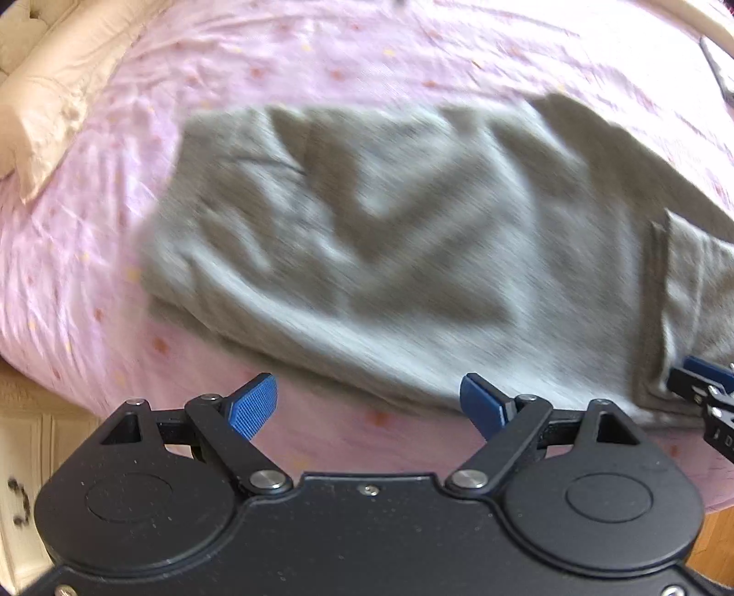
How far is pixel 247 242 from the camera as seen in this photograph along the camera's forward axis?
19.6 cm

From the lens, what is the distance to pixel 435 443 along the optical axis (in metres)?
0.18

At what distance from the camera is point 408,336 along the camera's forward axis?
0.19 meters

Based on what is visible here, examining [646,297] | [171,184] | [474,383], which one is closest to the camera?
[474,383]

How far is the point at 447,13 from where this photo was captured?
26.9 cm

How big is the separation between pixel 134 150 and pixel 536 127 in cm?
35.1

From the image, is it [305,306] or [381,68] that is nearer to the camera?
[305,306]

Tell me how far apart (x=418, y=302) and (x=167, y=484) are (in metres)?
0.15

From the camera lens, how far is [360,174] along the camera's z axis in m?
0.19

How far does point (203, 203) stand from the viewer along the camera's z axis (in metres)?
0.21

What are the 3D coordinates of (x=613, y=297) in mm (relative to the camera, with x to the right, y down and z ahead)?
(157, -2, 181)

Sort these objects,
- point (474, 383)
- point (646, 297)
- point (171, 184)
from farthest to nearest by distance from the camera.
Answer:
point (171, 184)
point (646, 297)
point (474, 383)

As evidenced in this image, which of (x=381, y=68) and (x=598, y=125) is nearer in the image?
(x=598, y=125)

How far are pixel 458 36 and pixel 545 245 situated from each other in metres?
0.24

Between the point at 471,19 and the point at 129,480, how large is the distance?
43.1 cm

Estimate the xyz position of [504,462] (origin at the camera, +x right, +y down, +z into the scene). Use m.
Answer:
(0.029, 0.036, 0.065)

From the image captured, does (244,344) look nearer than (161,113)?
Yes

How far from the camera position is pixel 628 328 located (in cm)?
17.7

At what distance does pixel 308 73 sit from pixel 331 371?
24.9cm

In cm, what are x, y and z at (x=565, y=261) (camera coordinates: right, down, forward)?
(12.1, -2.4, 18.7)

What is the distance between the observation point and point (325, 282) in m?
0.19

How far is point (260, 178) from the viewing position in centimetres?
20.6

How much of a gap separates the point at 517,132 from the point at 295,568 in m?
0.25
